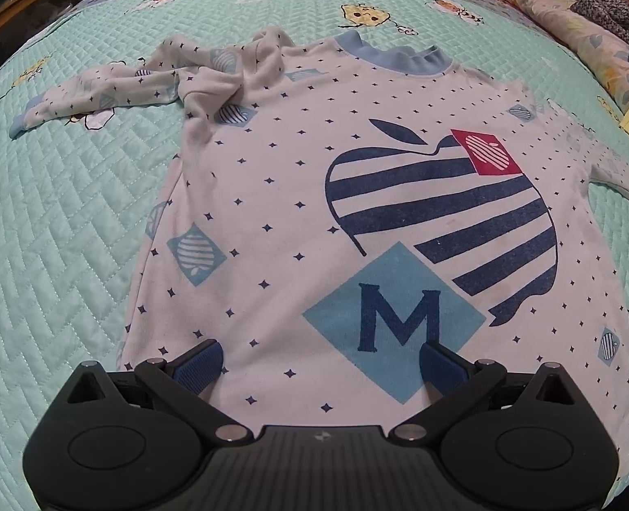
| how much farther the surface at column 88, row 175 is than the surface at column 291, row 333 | 37 mm |
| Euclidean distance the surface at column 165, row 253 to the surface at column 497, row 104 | 321 mm |
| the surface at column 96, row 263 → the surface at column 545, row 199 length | 316 mm |
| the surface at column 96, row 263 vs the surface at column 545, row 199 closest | the surface at column 96, row 263 |
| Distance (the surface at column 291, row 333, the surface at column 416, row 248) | 79 mm |
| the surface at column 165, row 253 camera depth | 150 mm |
